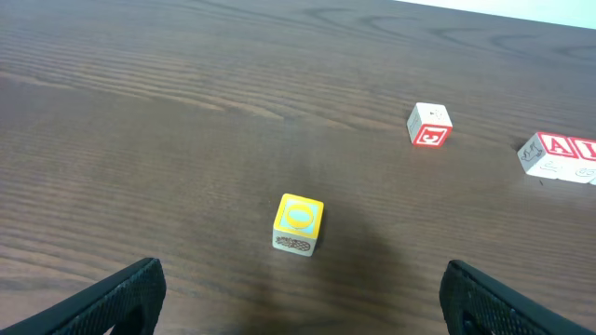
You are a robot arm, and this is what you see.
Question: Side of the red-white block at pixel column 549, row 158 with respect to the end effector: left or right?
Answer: Should be right.

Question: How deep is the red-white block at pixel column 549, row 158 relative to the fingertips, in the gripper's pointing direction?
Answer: Looks like 18.0cm.

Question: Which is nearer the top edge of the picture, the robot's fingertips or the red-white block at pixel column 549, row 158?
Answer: The red-white block at pixel column 549, row 158 is closer to the top edge than the robot's fingertips.

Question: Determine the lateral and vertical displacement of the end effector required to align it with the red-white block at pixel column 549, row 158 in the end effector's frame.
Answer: Move 22.9cm to the right and 4.1cm down.

